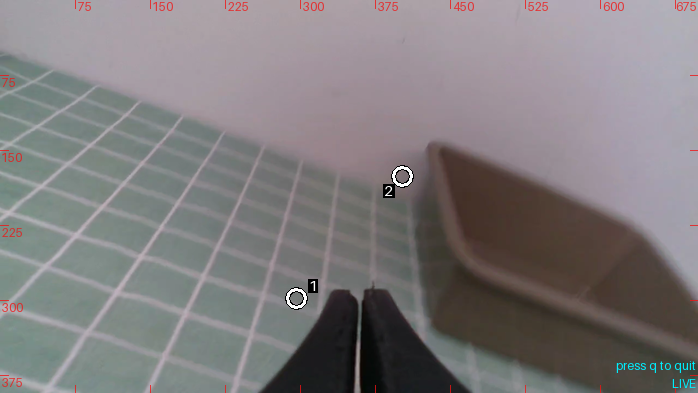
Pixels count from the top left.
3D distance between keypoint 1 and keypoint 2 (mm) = 272
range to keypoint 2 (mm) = 583
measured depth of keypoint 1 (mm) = 351
